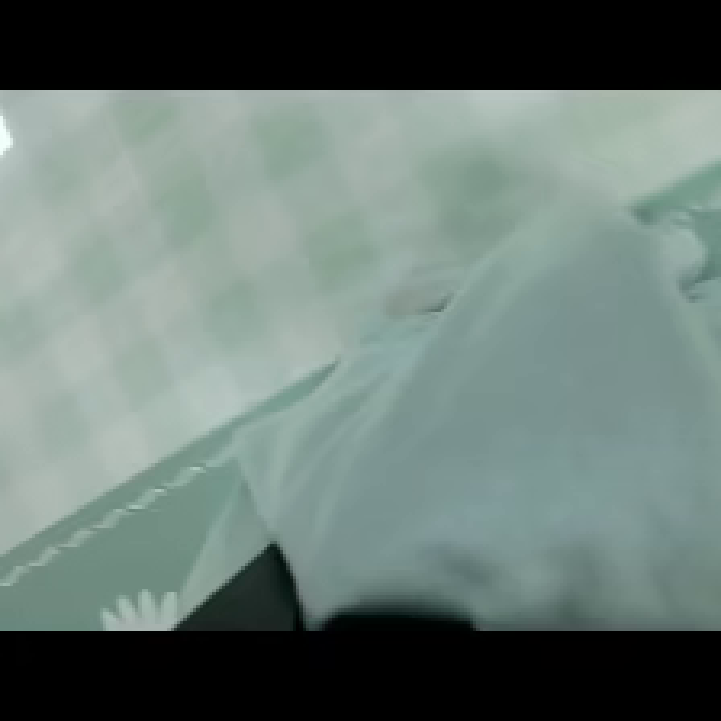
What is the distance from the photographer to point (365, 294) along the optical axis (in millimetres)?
461

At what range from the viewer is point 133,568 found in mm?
534

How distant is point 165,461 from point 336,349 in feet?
0.489

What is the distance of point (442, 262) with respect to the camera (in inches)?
17.37

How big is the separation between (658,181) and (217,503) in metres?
0.332

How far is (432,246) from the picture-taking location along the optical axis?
44.3 centimetres

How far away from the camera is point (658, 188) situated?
397 millimetres

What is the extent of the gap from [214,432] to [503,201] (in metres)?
0.238

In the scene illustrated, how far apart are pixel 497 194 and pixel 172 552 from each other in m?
0.320

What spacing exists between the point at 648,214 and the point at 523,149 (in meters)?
0.077

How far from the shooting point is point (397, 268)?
452mm

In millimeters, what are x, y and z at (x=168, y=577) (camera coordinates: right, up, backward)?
(-103, -126, -525)

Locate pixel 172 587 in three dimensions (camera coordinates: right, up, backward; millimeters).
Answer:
(-100, -133, -526)

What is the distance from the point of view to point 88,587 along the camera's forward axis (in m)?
0.550

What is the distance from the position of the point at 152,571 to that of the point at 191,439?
0.102 m

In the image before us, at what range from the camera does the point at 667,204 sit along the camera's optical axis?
39.6 cm

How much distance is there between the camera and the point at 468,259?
435 millimetres

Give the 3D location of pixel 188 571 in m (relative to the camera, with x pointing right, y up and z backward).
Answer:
(-0.088, -0.120, -0.519)
